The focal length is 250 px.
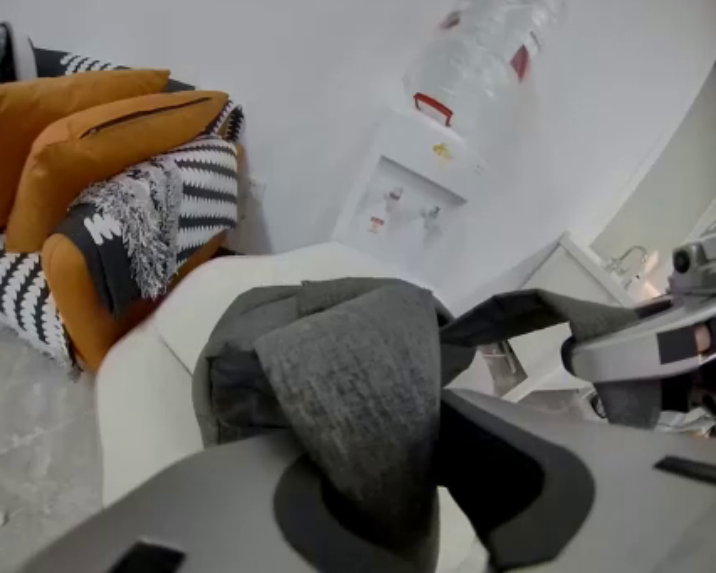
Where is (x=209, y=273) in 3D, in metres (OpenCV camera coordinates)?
(-0.288, -0.023, 0.472)

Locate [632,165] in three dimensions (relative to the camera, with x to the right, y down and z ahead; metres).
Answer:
(1.264, -0.571, 0.675)

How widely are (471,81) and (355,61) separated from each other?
37.0 cm

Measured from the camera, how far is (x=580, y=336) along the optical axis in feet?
0.360

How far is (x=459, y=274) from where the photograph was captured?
1101 mm

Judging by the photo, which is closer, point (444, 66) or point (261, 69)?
point (444, 66)

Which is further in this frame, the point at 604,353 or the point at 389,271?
the point at 389,271

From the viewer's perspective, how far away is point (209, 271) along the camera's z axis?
47.3 centimetres

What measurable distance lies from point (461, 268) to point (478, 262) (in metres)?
0.084

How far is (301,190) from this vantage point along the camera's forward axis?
847 mm

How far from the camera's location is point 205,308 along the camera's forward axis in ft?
1.492

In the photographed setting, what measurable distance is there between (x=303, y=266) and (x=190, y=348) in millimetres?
267

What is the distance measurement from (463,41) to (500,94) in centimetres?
14.8

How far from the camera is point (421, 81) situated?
0.463 metres

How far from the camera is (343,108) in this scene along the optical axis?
2.202 feet

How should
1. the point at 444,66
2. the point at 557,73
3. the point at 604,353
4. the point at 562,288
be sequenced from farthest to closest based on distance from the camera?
the point at 562,288 → the point at 557,73 → the point at 444,66 → the point at 604,353

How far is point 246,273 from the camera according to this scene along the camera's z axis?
0.504m

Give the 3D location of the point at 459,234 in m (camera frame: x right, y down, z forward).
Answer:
(0.412, -0.214, 0.960)

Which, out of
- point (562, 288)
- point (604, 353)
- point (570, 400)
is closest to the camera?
point (604, 353)

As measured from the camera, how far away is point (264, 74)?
0.604 meters

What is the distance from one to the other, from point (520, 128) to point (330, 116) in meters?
0.649

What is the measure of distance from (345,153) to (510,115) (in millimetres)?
578

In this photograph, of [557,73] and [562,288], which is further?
[562,288]
